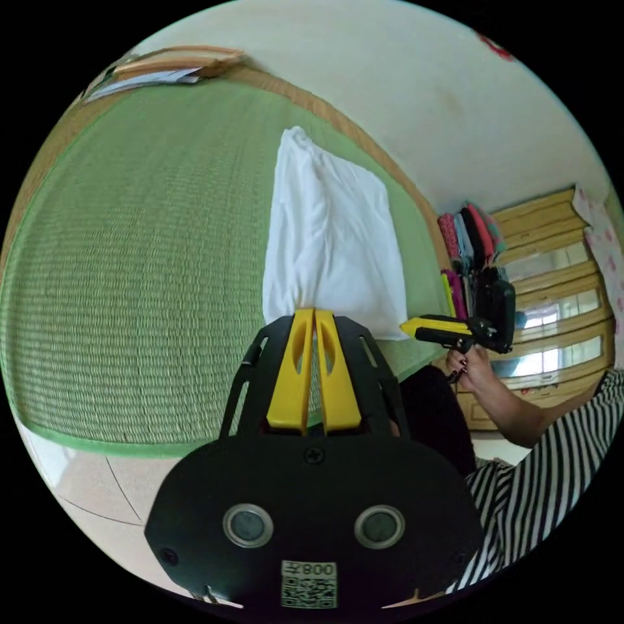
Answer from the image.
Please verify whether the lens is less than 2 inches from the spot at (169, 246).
nope
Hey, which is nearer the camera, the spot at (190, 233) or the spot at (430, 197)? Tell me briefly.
the spot at (190, 233)
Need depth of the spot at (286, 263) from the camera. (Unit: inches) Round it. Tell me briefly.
Its depth is about 8 inches.
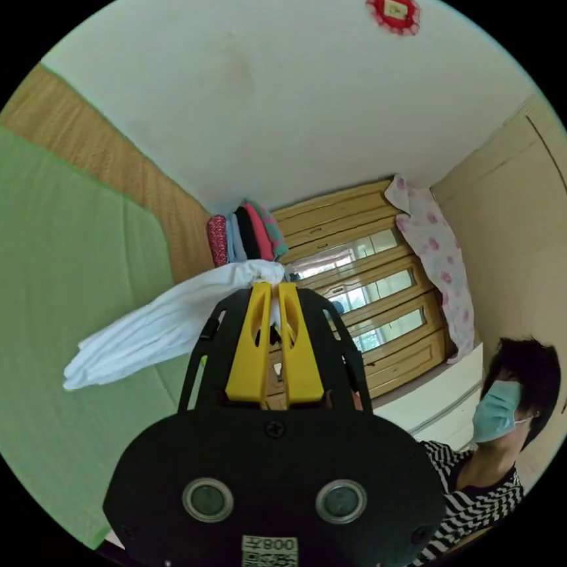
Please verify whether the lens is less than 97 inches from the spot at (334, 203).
yep
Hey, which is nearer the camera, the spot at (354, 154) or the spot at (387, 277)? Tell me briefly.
the spot at (354, 154)
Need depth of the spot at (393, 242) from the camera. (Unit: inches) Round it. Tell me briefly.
Its depth is about 59 inches.
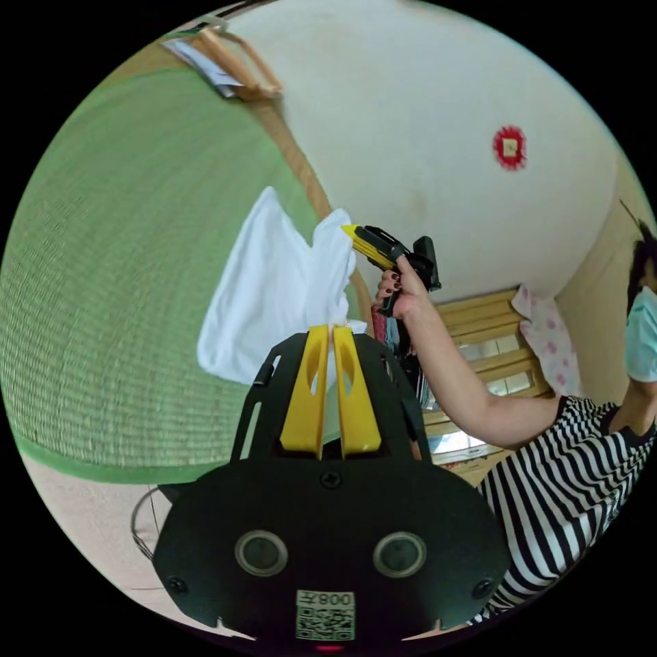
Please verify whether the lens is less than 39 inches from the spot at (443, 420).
nope
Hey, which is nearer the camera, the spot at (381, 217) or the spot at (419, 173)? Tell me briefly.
the spot at (419, 173)
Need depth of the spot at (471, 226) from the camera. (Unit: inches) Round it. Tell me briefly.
Its depth is about 39 inches.
